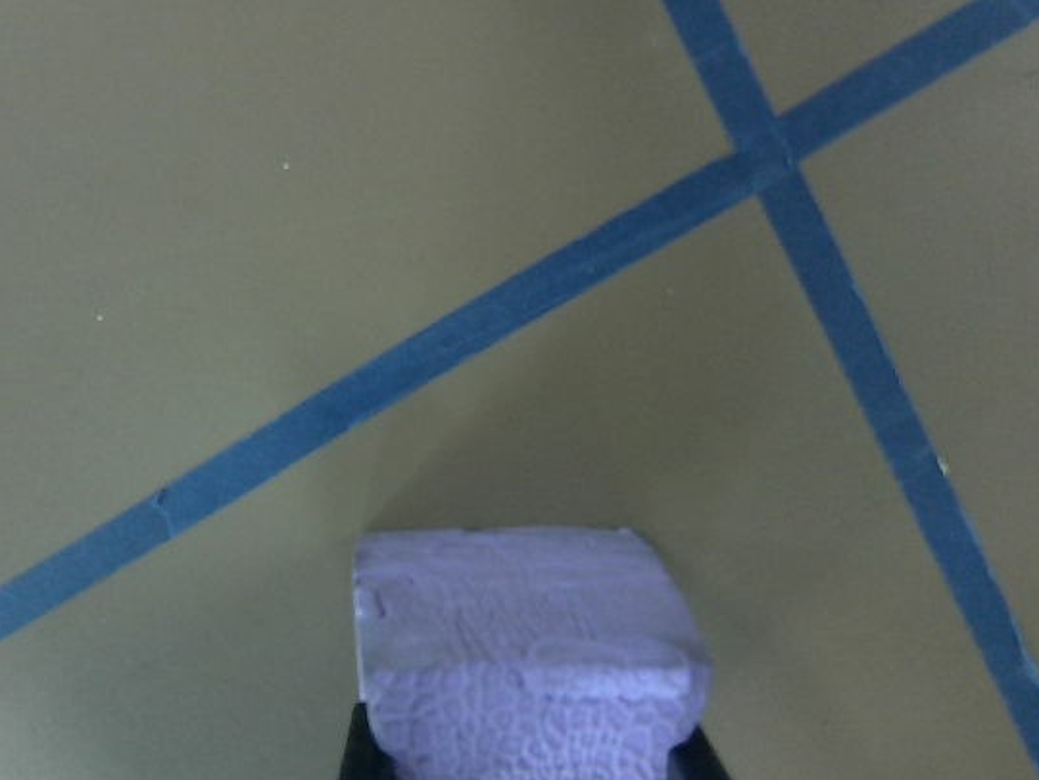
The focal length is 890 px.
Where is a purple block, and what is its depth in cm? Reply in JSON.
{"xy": [534, 669], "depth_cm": 13.5}
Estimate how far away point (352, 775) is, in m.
0.129
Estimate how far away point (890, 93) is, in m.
0.175
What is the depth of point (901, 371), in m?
0.186
